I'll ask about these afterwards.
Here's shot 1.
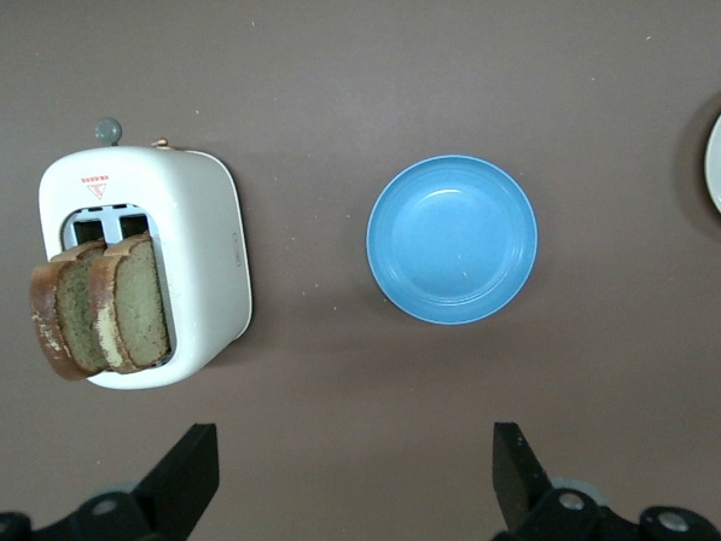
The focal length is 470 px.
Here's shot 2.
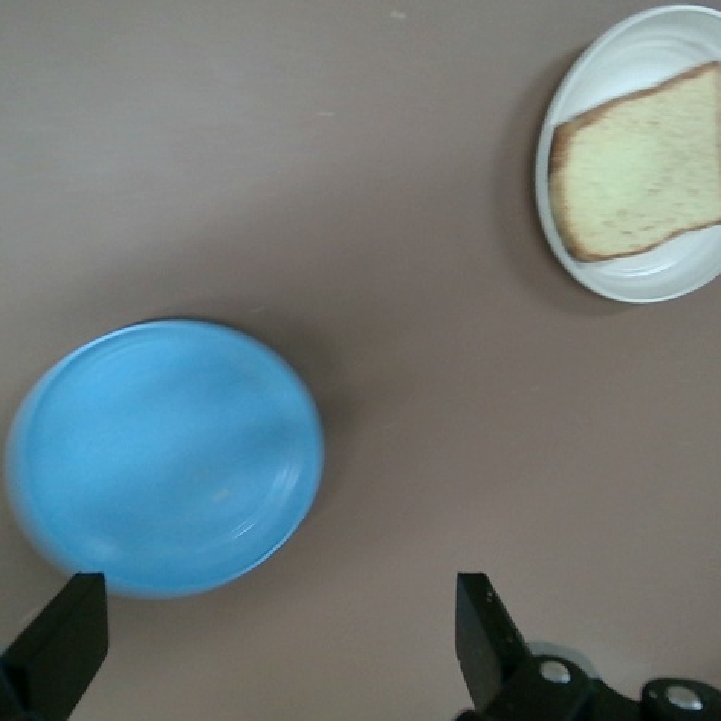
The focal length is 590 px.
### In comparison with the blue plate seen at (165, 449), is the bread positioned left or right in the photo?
Right

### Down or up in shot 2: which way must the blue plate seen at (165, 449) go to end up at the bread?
Up

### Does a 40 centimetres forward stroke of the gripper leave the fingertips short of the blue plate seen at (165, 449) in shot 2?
No

